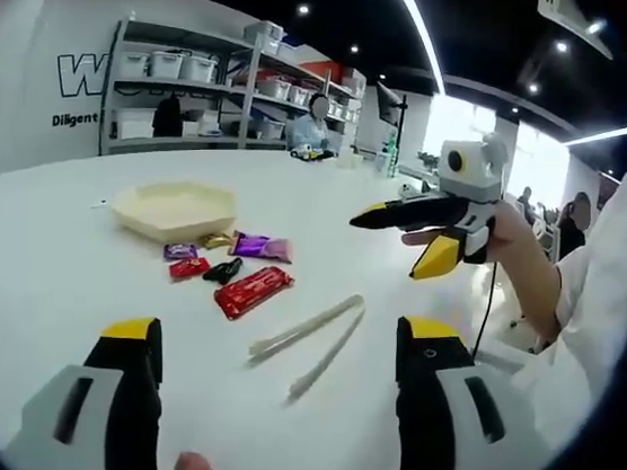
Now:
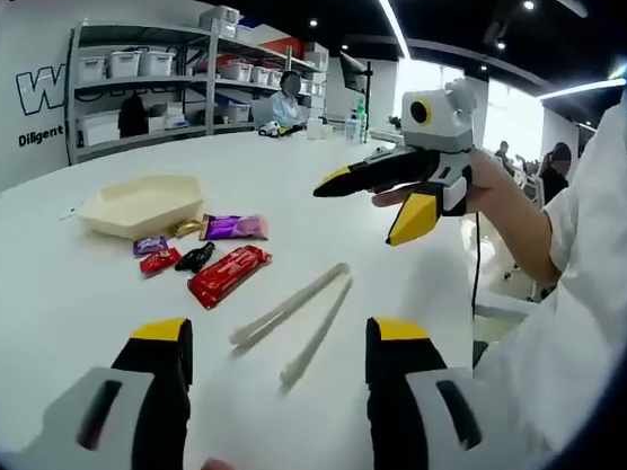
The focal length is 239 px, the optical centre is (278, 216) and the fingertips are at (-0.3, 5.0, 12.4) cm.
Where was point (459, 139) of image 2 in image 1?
[488, 190]
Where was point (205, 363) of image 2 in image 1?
[221, 369]
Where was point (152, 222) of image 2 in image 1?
[186, 230]
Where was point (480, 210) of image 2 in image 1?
[498, 260]
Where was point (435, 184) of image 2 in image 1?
[461, 230]
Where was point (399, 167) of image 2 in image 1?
[431, 210]
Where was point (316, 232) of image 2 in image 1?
[338, 263]
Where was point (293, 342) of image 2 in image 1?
[305, 359]
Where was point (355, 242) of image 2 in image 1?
[373, 277]
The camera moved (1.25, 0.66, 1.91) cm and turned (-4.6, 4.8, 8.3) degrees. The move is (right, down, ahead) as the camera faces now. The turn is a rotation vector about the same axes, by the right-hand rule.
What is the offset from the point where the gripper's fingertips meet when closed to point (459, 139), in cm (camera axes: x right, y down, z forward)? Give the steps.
Same point in image 1: (488, 190)
Lens distortion: too large to triangulate
Depth ≈ 17.0 cm
Right of the camera ≈ 17.4 cm
Down from the camera ≈ -7.4 cm
From the fingertips = (right, down, depth) - fingertips = (17.4, -7.4, 17.0) - (-0.3, 5.0, 12.4) = (17.7, -12.4, 4.6) cm
Between the fingers? no
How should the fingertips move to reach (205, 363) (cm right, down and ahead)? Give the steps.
Same point in image 1: (221, 369)
Lens distortion: too large to triangulate
Depth ≈ 14.0 cm
Right of the camera ≈ -5.1 cm
Down from the camera ≈ 10.4 cm
From the fingertips = (right, down, depth) - fingertips = (-5.1, 10.4, 14.0) - (-0.3, 5.0, 12.4) = (-4.8, 5.4, 1.6) cm
Between the fingers? no
